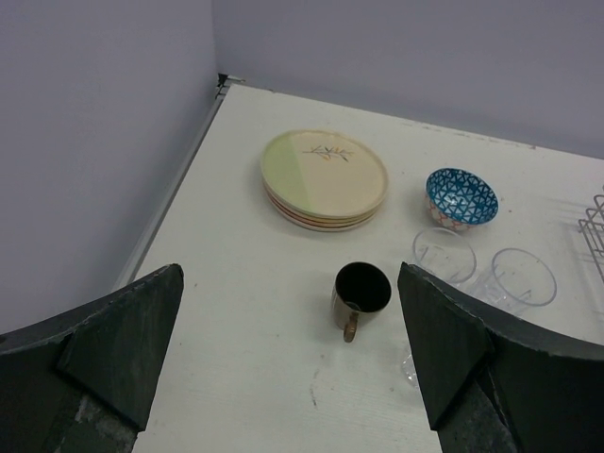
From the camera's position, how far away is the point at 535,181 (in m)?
0.712

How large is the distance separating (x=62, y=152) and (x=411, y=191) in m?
0.519

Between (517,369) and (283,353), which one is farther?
(283,353)

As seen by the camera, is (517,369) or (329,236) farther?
(329,236)

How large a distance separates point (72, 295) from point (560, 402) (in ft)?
1.641

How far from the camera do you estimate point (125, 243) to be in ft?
1.774

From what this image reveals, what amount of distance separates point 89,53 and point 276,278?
1.124 ft

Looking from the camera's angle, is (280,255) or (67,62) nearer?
(67,62)

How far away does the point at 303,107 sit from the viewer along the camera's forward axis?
2.514 ft

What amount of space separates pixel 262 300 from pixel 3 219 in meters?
0.293

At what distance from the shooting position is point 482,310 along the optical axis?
0.101m

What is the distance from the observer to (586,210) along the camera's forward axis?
672 millimetres

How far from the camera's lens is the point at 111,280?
20.58 inches

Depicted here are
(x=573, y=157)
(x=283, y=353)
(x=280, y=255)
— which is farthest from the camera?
(x=573, y=157)

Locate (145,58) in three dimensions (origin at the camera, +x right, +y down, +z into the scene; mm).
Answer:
(-218, -229, 489)

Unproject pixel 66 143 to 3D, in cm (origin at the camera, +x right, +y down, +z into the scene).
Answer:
(-24.7, -8.8, 37.3)

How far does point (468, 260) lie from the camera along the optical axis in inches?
22.80

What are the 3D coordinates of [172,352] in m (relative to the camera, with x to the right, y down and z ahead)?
(-0.165, 0.150, 0.445)

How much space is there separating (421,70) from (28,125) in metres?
0.649

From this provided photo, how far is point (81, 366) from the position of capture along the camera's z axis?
0.082m

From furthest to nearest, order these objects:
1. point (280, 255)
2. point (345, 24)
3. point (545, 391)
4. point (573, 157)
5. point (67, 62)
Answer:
1. point (573, 157)
2. point (345, 24)
3. point (280, 255)
4. point (67, 62)
5. point (545, 391)

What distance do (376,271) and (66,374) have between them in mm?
396

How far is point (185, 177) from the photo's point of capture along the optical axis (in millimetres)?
613
